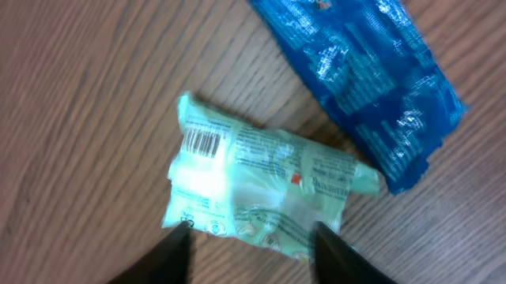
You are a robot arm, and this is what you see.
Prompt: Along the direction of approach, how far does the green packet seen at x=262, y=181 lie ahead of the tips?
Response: The green packet seen at x=262, y=181: 0.048 m.

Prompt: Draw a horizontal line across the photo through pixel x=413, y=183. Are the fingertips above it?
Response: No.

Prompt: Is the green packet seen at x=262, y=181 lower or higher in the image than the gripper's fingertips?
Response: In the image, the green packet seen at x=262, y=181 appears higher than the gripper's fingertips.

